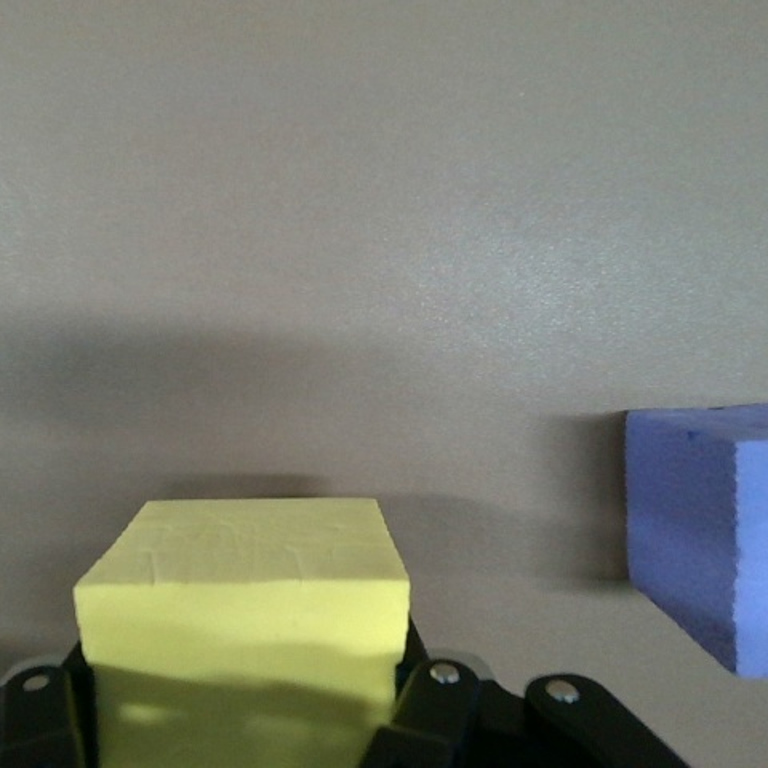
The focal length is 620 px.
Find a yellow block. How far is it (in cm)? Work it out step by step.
Pixel: (242, 624)
Endpoints: (80, 633), (405, 633)
Apparent size = 405 - 80 = 325 px
True size ≈ 6.2 cm
Depth = focal length * true size / apparent size = 620 * 6.2 / 325 = 11.8 cm
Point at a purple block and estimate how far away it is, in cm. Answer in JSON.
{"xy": [716, 476], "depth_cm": 15.0}
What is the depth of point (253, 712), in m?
0.120
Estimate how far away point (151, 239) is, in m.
0.206
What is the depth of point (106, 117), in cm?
20.4
